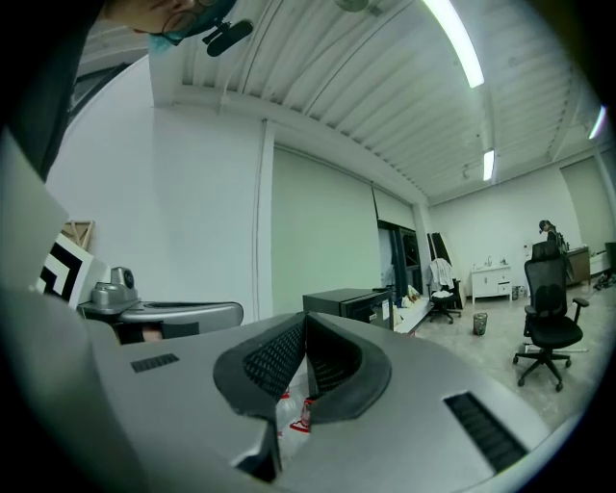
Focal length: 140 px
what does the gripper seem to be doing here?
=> It seems to be holding or reaching for a clear item with red markings.
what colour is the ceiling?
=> white
Say which is nearer to the lens: the spot near 350,306 or point 269,274.
=> The spot near 350,306.
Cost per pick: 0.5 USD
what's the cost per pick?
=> 0.5 USD
Quick one: depth of point 353,287, in feet? Round it.
=> About 6 feet.
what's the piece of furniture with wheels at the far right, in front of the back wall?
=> an office chair
